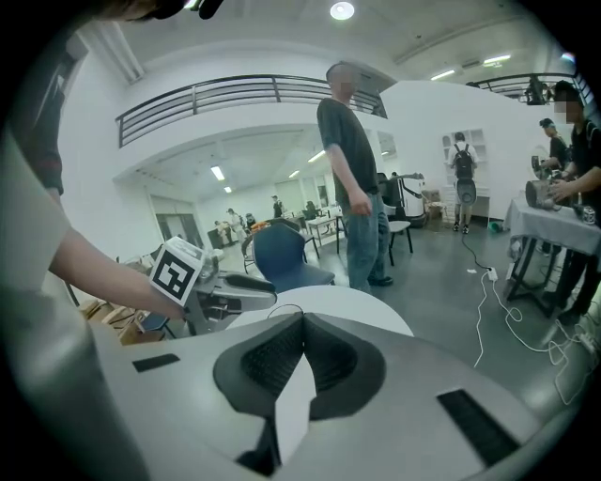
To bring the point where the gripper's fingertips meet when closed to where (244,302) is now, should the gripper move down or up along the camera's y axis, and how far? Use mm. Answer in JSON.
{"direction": "down", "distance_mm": 49}

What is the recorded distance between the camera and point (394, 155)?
6.34 meters

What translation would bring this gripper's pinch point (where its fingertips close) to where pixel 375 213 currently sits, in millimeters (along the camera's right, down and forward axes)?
(570, -265, 925)

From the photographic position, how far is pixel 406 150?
3.58 m

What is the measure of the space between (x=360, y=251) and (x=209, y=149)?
406.6 cm

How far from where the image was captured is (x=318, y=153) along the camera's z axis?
5.08 meters

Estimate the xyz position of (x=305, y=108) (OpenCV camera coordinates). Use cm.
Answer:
(6.2, -296.2, 250.8)

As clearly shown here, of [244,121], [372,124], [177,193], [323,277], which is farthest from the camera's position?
[177,193]

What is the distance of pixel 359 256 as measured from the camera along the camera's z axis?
1.14m

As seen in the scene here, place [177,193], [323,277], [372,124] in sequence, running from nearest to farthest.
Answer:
[323,277], [372,124], [177,193]

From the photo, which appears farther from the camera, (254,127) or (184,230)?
(184,230)

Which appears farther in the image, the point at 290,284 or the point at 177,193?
the point at 177,193

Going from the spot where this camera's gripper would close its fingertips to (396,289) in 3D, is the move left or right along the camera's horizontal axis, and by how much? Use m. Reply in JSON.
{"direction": "right", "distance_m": 1.092}

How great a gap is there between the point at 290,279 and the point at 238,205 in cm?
576.8

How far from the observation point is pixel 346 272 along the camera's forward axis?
2162 mm

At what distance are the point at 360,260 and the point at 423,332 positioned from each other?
2.838 feet

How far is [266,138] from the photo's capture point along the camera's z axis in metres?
3.24

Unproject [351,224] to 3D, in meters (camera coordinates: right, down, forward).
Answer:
(0.381, -0.131, 1.074)

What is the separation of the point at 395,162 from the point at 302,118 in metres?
6.68

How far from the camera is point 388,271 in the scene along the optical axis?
1.79 metres

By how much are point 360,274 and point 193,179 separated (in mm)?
5841

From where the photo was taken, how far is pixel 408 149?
137.93 inches

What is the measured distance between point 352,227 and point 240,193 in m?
6.08

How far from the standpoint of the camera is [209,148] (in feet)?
9.19

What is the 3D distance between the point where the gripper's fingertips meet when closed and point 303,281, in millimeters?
1127

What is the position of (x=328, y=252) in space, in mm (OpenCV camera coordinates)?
(547, 245, 3038)

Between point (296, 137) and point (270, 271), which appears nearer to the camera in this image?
point (270, 271)
